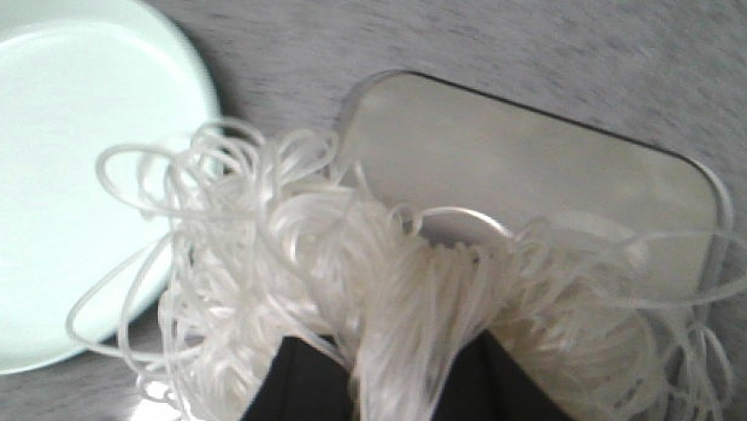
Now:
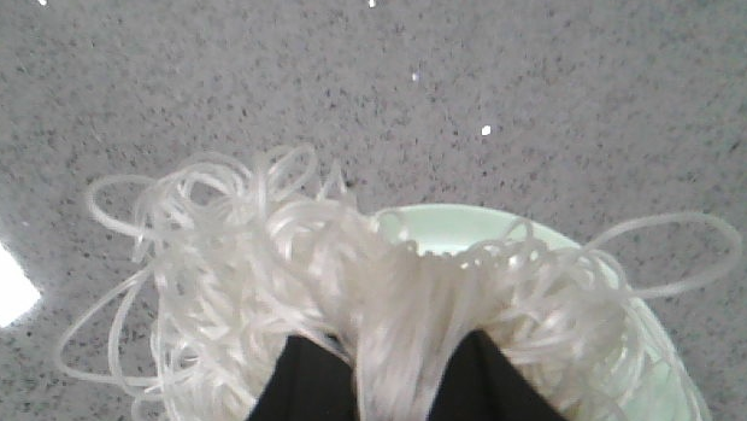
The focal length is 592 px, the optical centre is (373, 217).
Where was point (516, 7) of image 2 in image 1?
out of view
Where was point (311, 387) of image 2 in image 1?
on the gripper
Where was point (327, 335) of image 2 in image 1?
moved
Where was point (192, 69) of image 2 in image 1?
out of view
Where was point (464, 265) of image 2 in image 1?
moved
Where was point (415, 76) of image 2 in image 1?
out of view
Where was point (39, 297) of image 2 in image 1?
out of view
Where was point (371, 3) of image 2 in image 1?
out of view
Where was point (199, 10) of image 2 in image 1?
out of view
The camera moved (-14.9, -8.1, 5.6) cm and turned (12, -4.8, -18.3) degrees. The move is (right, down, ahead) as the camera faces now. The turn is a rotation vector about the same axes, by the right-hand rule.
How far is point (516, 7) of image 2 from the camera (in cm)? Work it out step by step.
Same point in image 1: out of view, so can't triangulate
Depth by eye ≈ 36.9 cm
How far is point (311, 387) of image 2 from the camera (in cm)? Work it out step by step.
Same point in image 1: it moves with the camera, so can't triangulate
Depth by eye ≈ 9.2 cm
